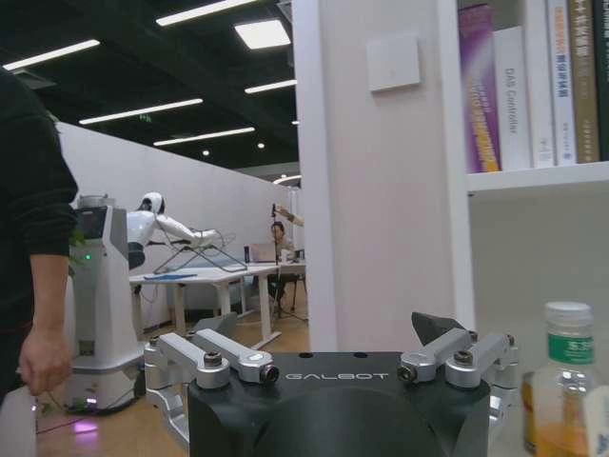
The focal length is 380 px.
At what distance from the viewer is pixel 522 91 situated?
0.416m

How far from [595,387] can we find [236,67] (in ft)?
21.258

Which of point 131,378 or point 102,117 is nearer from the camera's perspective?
point 131,378

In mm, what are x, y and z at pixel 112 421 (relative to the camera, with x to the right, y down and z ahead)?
(-1083, 1071, 2147)

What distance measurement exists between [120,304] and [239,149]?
16.186ft

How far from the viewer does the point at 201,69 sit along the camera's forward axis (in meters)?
5.373

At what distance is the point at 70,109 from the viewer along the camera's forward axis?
6.848m

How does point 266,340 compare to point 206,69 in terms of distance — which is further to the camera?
point 206,69

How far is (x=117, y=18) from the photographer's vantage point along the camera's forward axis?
4160mm

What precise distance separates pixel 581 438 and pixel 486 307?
24.7 cm

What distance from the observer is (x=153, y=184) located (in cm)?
430.4

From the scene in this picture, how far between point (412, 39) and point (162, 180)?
13.869 feet

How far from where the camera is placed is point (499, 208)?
1.917 feet

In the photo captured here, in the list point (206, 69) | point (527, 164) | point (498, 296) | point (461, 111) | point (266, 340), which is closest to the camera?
point (461, 111)

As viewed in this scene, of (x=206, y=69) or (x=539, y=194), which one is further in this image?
(x=206, y=69)

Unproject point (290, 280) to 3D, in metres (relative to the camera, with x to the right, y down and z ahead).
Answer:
(-0.149, 0.572, 4.633)

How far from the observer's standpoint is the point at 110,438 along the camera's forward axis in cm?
195.2

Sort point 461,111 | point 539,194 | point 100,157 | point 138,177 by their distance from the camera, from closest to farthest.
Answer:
point 461,111, point 539,194, point 100,157, point 138,177

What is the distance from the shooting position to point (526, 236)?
0.574 metres

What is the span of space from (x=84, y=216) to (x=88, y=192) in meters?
1.554

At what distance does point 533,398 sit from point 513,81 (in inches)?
13.75

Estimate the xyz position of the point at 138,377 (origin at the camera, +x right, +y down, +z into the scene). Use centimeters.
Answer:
(-101.9, 89.3, 233.7)

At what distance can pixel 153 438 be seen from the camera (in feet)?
6.341
